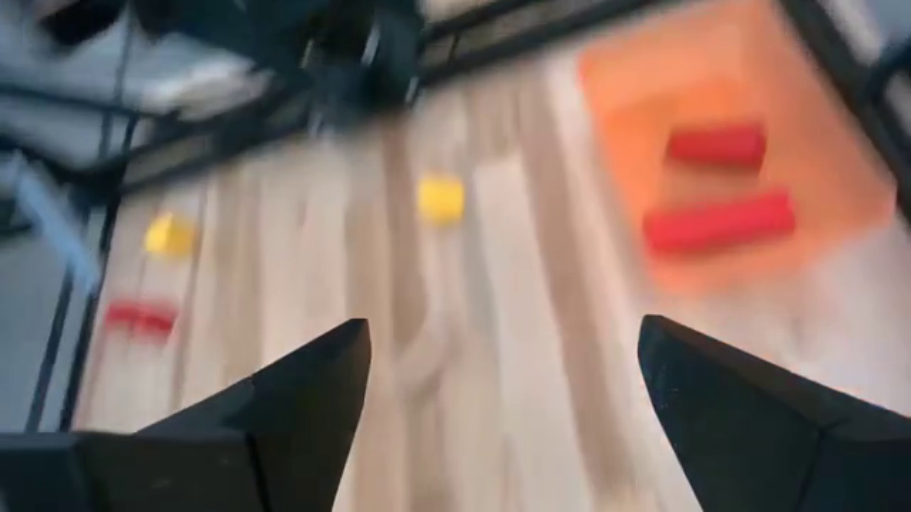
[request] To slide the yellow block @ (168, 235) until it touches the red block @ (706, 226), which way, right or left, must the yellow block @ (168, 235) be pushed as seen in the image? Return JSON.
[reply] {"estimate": "right"}
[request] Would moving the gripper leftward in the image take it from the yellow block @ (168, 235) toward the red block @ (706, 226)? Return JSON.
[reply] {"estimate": "no"}
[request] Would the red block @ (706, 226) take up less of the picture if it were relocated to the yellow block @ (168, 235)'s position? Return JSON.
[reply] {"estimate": "yes"}
